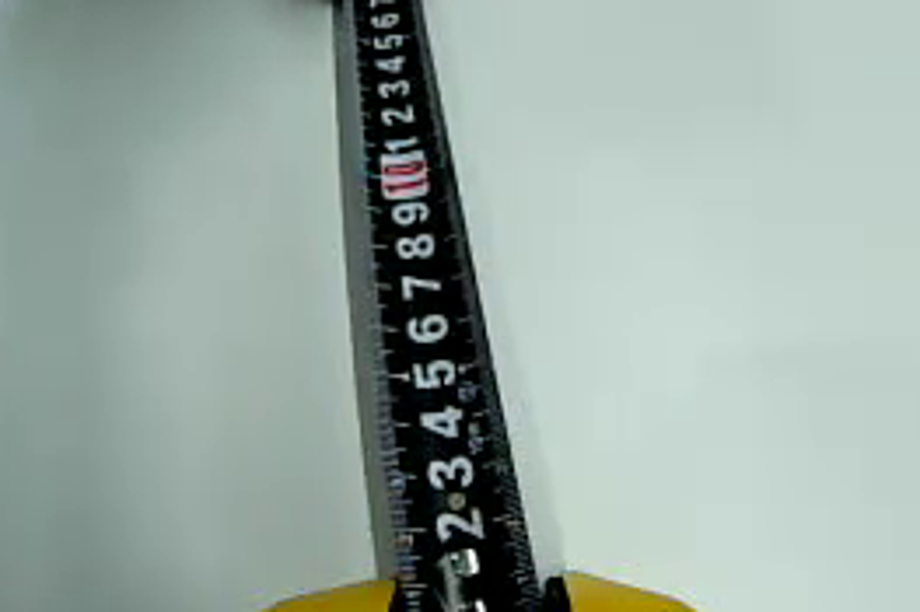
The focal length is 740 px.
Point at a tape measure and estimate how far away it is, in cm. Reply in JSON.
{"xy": [439, 431], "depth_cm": 13.7}
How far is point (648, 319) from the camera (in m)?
0.15
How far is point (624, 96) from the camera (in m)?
0.19
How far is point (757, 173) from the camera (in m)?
0.17
